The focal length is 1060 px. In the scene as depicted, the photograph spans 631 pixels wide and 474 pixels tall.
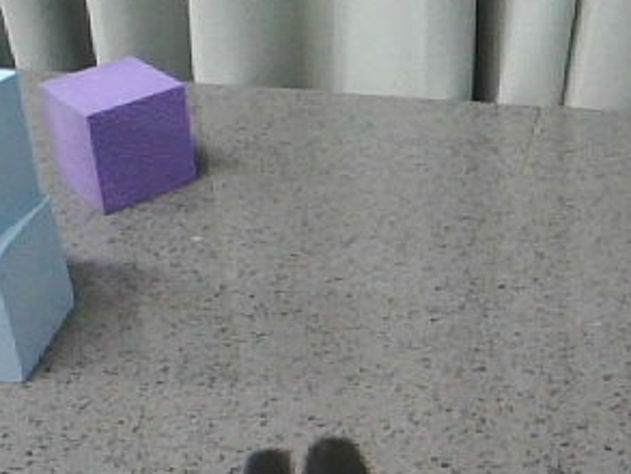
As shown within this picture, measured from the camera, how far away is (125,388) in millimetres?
448

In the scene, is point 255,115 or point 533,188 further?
point 255,115

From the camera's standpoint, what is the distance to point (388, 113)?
2.205 ft

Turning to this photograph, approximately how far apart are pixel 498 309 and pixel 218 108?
27.9 cm

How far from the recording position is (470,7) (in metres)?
0.670

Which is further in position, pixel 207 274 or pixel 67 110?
pixel 67 110

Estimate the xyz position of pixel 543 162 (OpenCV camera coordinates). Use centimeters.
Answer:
(13.0, -4.2, 60.4)

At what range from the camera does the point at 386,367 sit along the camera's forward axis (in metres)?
0.452

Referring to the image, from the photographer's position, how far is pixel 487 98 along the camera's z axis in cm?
70.0

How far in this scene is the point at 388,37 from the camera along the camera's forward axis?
69.3 centimetres

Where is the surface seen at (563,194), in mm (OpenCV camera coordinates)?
(133, -23, 572)

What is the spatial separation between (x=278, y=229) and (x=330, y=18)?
218 mm

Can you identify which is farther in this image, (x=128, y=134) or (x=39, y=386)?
(x=128, y=134)

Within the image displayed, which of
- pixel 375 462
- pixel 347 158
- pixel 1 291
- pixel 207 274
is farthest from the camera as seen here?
pixel 347 158

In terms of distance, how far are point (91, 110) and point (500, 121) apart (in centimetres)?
25.2

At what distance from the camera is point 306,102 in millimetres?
695

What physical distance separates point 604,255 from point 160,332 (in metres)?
0.217

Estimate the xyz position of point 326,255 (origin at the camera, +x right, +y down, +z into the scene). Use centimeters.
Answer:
(0.5, 0.9, 53.3)

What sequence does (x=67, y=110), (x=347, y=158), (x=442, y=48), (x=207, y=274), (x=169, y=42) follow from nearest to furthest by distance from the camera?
(x=207, y=274) < (x=67, y=110) < (x=347, y=158) < (x=442, y=48) < (x=169, y=42)

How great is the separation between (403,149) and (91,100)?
18.5 cm

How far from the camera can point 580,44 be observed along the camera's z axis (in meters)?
0.655

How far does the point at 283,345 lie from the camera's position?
1.540ft
